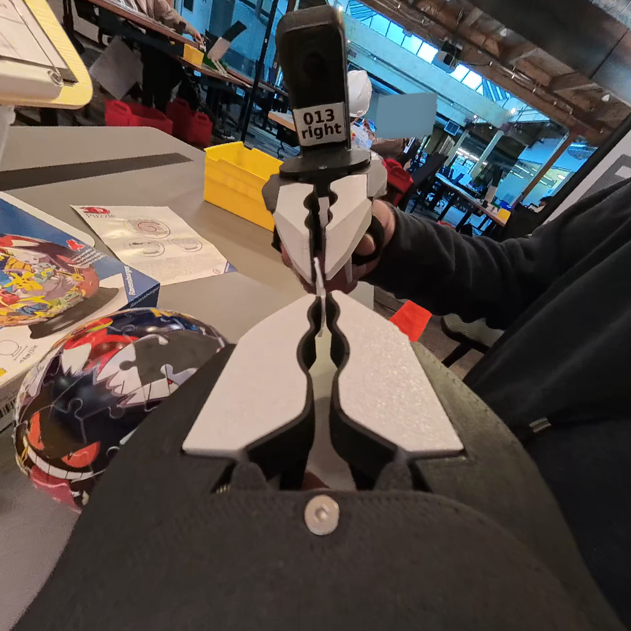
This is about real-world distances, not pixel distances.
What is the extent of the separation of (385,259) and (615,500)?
259mm

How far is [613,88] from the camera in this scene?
10.814ft

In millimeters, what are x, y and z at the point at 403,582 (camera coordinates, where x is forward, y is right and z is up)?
(41, 13, -39)

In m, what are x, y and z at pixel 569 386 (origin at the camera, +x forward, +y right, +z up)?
(0.245, 0.227, -0.063)

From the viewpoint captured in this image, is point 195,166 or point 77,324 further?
point 195,166

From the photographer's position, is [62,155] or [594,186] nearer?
[62,155]

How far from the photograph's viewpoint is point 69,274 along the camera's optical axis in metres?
0.278

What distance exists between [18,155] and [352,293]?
0.610m

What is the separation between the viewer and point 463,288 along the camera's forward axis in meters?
0.346

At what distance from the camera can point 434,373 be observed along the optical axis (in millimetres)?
81

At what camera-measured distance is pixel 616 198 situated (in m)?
0.303

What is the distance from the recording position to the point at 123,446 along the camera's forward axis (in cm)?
6.5

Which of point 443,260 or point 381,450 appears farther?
point 443,260

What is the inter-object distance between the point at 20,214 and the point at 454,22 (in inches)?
290.30

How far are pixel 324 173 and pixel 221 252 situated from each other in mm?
342

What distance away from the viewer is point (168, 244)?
0.460 metres

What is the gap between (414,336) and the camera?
1.678 metres

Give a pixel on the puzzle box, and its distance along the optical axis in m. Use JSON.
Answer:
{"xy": [40, 272], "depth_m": 0.265}
